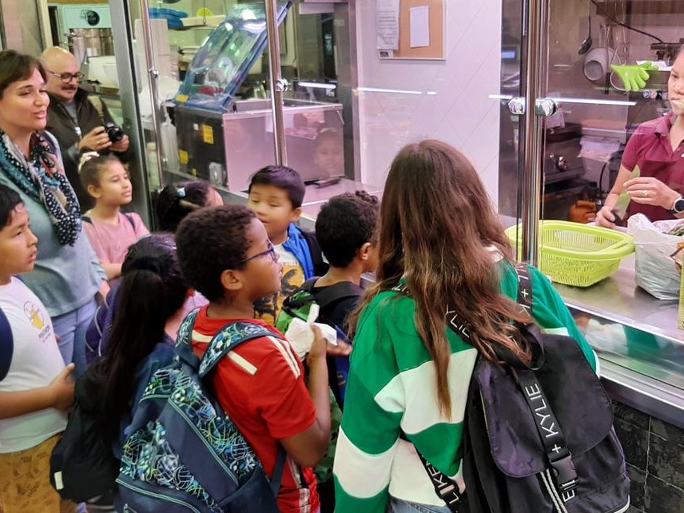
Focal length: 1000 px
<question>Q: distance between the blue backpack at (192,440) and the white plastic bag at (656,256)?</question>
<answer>The distance is about 1.21 metres.</answer>
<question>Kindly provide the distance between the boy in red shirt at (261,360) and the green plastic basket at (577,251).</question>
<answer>Best guess: 0.94 metres.</answer>
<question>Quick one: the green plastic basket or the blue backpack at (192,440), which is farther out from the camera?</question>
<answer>The green plastic basket is more distant.</answer>
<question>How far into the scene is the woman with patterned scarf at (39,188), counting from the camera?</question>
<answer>About 2.58 metres from the camera.</answer>
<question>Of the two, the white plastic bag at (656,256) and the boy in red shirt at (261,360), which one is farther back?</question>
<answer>The more distant is the white plastic bag.</answer>
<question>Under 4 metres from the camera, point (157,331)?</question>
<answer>yep</answer>
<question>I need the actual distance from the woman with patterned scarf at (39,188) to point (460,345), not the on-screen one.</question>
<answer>Just about 1.29 metres.</answer>
